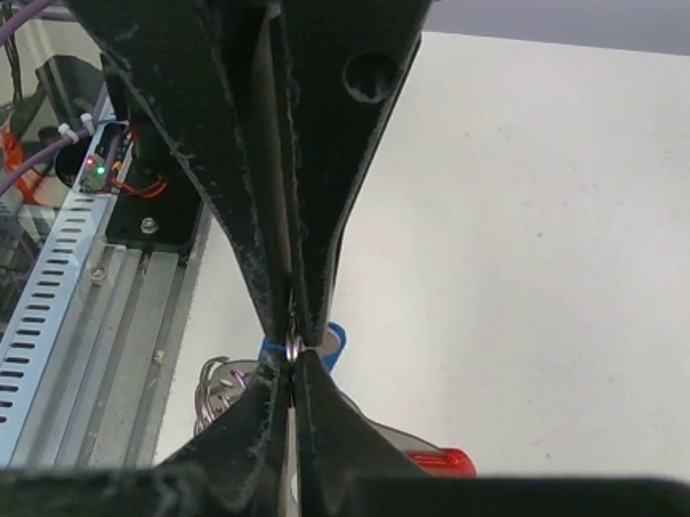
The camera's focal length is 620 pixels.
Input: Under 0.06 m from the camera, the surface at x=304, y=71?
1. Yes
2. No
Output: 2.
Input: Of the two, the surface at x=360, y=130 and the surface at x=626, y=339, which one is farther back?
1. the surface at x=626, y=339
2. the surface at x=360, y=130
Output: 1.
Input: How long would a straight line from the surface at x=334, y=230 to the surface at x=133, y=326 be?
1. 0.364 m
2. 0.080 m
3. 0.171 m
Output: 1.
